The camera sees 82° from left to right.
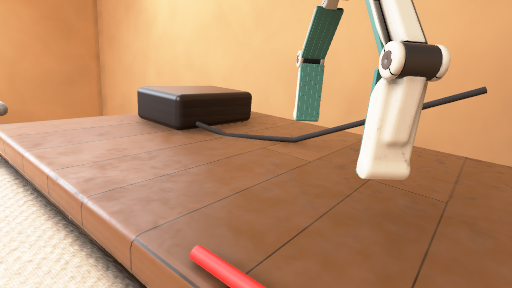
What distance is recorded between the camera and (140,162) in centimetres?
60.1

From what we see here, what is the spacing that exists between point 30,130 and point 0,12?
7.049ft

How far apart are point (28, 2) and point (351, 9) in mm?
2453

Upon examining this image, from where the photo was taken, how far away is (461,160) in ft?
2.709

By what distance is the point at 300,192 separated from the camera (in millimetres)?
525

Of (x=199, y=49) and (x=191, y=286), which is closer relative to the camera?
(x=191, y=286)

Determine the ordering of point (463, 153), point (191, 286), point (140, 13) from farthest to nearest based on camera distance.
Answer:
point (140, 13), point (463, 153), point (191, 286)

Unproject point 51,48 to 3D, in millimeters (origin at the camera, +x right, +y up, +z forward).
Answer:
(-1714, 800, 2471)

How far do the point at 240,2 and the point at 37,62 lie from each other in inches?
73.72

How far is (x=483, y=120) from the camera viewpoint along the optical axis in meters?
1.063

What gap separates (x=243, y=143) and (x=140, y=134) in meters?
0.282

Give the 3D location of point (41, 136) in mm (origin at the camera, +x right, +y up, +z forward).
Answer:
(-519, 18, 713)

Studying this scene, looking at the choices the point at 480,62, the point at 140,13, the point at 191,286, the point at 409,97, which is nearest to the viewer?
the point at 409,97

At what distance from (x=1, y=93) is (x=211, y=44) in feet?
5.795

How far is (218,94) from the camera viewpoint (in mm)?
957

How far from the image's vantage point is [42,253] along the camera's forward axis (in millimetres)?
418

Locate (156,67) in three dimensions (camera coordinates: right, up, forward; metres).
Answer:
(-0.758, 0.583, 2.247)

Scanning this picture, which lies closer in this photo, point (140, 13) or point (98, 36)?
point (140, 13)

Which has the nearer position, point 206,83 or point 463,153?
point 463,153

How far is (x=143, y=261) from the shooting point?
34.2cm

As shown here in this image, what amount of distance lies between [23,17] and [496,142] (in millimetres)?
3089

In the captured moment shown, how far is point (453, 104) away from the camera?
1112mm

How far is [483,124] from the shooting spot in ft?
3.494
